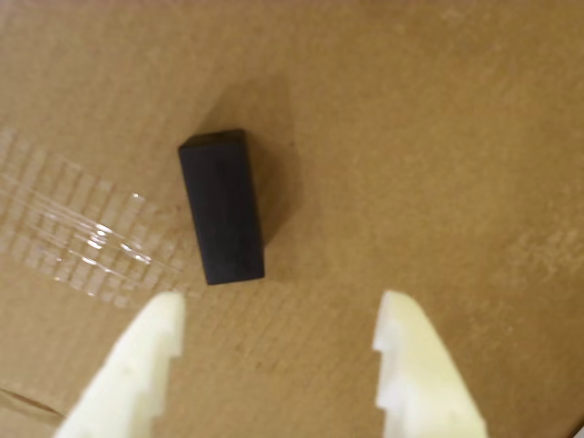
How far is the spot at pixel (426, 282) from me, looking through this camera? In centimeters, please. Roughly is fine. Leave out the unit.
19
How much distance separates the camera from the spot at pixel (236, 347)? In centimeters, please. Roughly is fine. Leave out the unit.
20
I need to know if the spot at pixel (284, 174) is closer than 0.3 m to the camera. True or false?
True.
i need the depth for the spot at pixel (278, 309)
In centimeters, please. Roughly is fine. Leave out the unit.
19
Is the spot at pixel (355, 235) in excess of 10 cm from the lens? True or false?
True.
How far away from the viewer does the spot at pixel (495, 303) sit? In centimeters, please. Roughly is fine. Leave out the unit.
20
